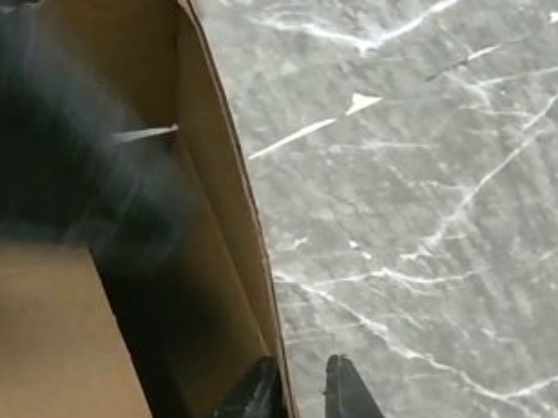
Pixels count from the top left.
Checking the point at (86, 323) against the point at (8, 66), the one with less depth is the point at (8, 66).
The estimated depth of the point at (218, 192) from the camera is 150 mm.
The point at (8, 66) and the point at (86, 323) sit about 79 mm from each other.
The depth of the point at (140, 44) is 140 mm.
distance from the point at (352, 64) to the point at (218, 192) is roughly 310 mm
